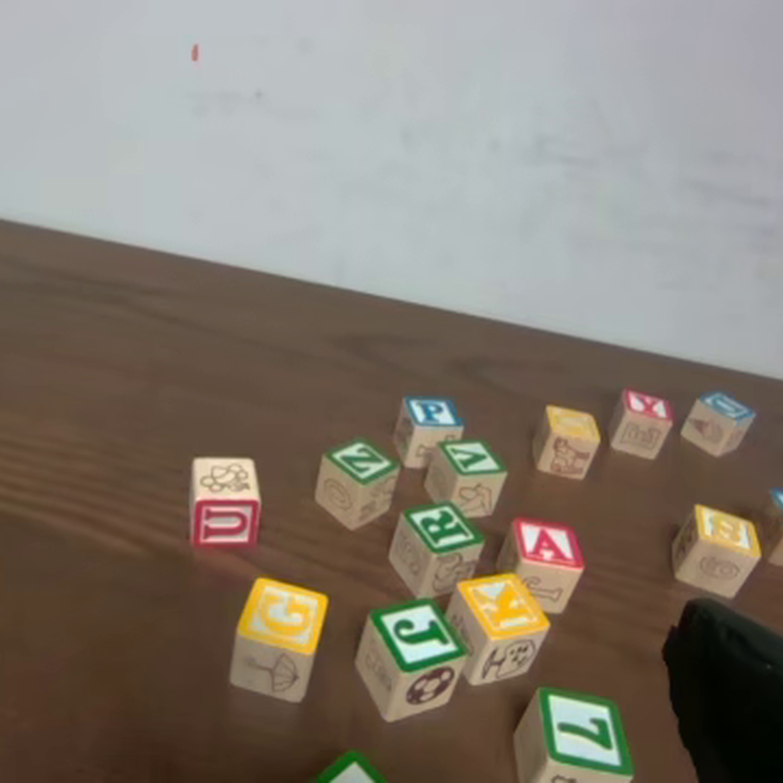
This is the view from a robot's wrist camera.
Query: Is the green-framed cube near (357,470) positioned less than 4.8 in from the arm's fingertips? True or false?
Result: false
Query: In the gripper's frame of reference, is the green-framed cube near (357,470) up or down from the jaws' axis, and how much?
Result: 4.6 in down
